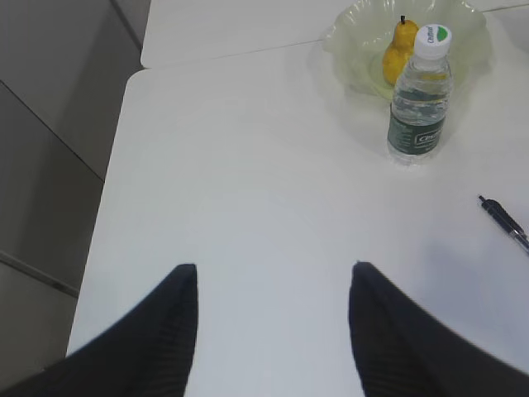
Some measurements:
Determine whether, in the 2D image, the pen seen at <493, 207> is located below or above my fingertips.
above
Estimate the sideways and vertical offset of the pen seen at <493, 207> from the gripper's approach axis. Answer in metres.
right 0.250 / down 0.115
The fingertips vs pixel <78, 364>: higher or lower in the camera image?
higher
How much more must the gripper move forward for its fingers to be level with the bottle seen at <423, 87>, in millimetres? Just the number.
320
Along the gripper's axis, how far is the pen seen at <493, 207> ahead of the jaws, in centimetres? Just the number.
31.9
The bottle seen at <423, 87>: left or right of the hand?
right
